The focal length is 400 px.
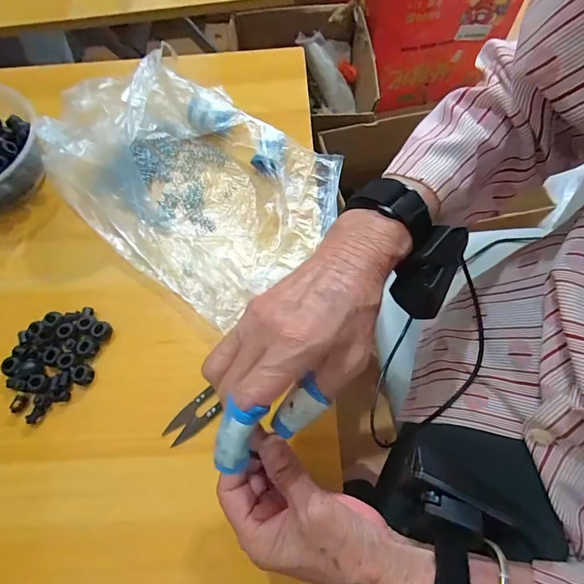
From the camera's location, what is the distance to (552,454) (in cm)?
28.1

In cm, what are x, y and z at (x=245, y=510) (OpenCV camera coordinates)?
(-2.9, 13.8, 25.6)

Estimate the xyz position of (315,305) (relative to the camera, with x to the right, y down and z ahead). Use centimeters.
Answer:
(1.3, 0.7, 22.0)

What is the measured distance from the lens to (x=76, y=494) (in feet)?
1.06

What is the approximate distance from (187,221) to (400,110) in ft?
3.04

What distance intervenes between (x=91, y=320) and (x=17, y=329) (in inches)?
2.94

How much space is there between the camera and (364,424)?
81.5 cm

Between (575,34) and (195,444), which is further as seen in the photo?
(195,444)

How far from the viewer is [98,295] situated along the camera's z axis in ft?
1.28

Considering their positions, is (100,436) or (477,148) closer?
(477,148)

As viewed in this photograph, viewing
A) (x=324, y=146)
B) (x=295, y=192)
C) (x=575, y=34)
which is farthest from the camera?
(x=324, y=146)

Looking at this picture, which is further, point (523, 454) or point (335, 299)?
point (523, 454)

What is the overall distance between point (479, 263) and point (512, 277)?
0.18 meters

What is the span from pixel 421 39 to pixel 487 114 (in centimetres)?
83.6

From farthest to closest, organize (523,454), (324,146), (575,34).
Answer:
(324,146)
(523,454)
(575,34)

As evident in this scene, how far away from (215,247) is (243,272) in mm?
38

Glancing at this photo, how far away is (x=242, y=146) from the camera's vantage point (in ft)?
1.40

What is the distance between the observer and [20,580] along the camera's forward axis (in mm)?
300

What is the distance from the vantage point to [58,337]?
362 mm

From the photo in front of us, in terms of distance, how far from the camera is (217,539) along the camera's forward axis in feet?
1.01

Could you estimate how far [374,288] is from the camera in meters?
0.24

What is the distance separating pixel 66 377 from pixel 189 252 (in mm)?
153

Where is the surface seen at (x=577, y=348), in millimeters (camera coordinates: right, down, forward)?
(175, 35, 248)
